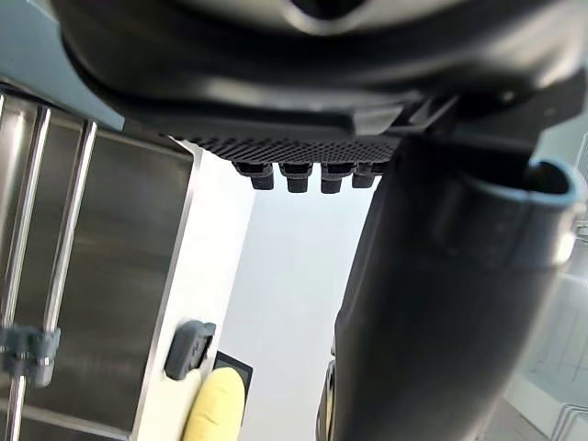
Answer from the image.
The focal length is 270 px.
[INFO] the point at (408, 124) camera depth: 5.4 cm.
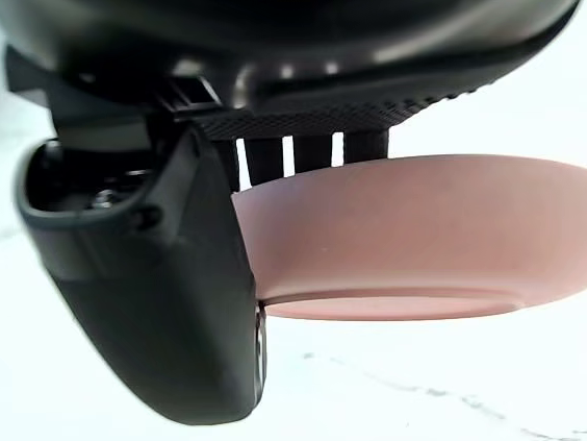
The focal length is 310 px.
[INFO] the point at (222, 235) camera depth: 6.3 cm.
